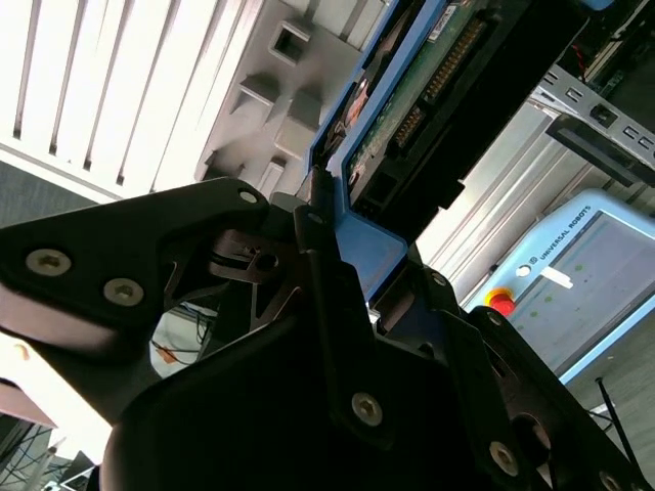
Prompt: Can you tell me whether the spot at column 51, row 365 or the spot at column 622, row 459 is closer to the camera? Tell me briefly.
Response: Closer: the spot at column 51, row 365

Prompt: Can you tell me whether the spot at column 577, row 336 or the spot at column 279, row 413 is closer to the camera? Tell me briefly.
Response: Closer: the spot at column 279, row 413

Prompt: Can you tell me whether the spot at column 220, row 188 or the spot at column 97, row 34 is closer to the camera? Tell me briefly.
Response: Closer: the spot at column 220, row 188

Prompt: depth from camera for the spot at column 212, row 17
Tell me briefly.
Response: Around 15.6 in.

Prompt: Determine the distance from the spot at column 97, row 34 to the spot at column 212, row 17. Tell me briefly.
Response: Approximately 4.7 in.

